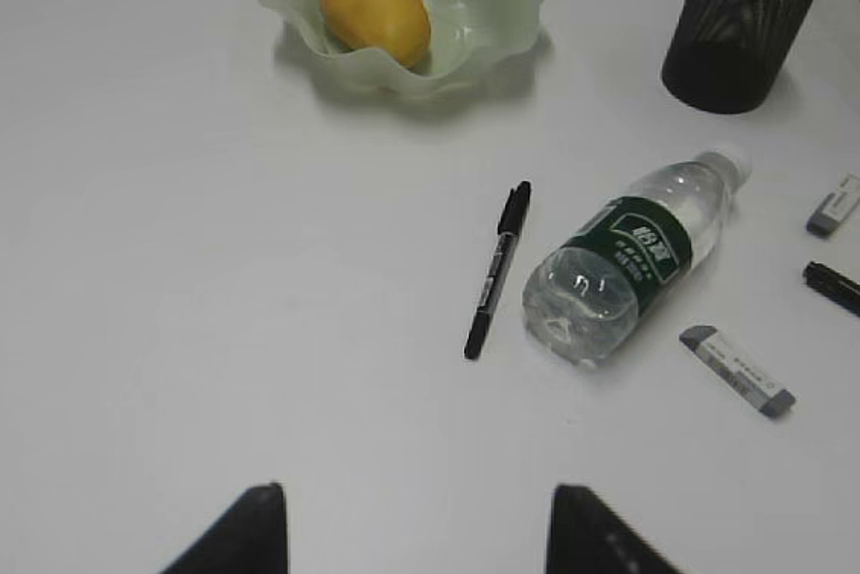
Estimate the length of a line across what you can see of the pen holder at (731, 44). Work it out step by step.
Real size ≈ 7.3 cm
Edge pixels: (678, 27), (781, 64)
Size in pixels = √((781 − 678)² + (64 − 27)²) = 109 px
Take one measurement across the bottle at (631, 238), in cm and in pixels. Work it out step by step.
Real size ≈ 5.4 cm
Edge pixels: (603, 210), (675, 282)
Size in pixels = √((675 − 603)² + (282 − 210)²) = 102 px
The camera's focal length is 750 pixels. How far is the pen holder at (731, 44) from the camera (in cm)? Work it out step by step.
Depth = focal length × real size / size in pixels = 750 × 7.3 / 109 = 50.2 cm
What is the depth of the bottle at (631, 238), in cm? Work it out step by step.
Depth = focal length × real size / size in pixels = 750 × 5.4 / 102 = 39.7 cm
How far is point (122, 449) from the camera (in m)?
0.376
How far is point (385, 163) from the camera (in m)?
0.502
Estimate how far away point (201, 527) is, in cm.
35.3
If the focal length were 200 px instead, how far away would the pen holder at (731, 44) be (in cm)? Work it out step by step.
Depth = focal length × real size / size in pixels = 200 × 7.3 / 109 = 13.4 cm
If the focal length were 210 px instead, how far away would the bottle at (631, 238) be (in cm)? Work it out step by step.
Depth = focal length × real size / size in pixels = 210 × 5.4 / 102 = 11.1 cm
